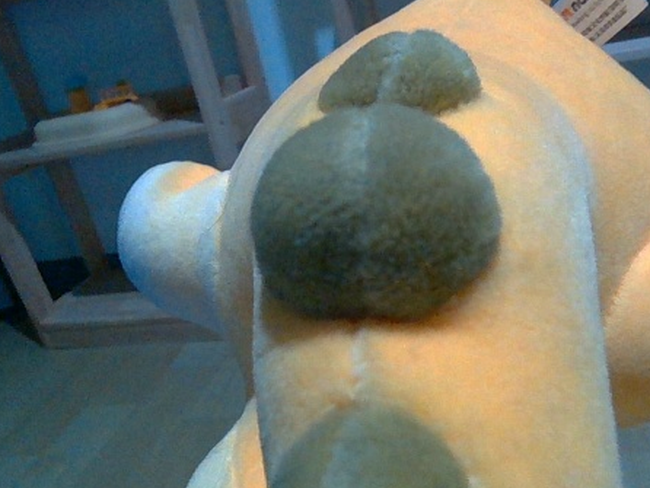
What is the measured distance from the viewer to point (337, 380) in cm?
7.1

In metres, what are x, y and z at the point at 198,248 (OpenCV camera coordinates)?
(-0.031, 0.001, 0.144)

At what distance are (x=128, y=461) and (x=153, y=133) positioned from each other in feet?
1.81

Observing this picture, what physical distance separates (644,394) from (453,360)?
0.07 m

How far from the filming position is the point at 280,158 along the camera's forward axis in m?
0.07

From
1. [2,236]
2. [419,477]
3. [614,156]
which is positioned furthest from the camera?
[2,236]

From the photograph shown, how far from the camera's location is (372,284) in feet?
0.22

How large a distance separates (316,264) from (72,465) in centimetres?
106.0

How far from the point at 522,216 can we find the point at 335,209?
0.03 metres

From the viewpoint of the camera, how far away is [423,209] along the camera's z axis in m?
0.07

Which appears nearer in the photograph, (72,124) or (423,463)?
(423,463)

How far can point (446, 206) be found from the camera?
6.6 cm

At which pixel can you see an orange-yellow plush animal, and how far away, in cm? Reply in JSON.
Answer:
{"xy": [481, 325], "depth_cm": 6.9}

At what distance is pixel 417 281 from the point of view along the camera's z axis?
67 millimetres

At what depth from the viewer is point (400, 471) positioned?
2.58 inches

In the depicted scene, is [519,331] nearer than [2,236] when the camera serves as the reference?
Yes

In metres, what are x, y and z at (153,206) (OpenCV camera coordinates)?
(-0.047, -0.010, 0.162)

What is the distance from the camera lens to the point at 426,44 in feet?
0.25
